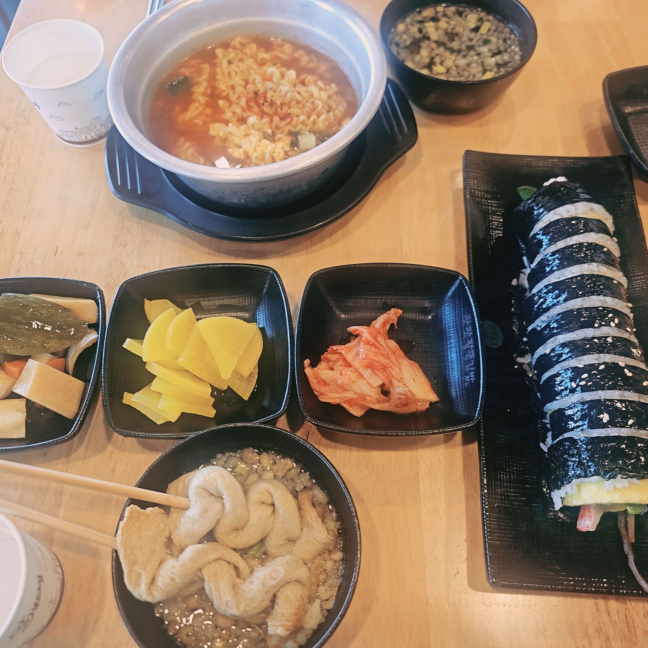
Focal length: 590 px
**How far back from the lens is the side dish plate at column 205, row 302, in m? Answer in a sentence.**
The side dish plate at column 205, row 302 lies at roughly 0.352 metres from the camera.

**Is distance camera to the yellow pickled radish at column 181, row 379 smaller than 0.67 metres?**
Yes.

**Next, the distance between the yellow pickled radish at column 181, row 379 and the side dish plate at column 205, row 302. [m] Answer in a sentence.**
The 3D distance between the yellow pickled radish at column 181, row 379 and the side dish plate at column 205, row 302 comes to 0.060 metres.

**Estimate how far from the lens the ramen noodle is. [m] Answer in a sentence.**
The ramen noodle is at a depth of 0.378 metres.

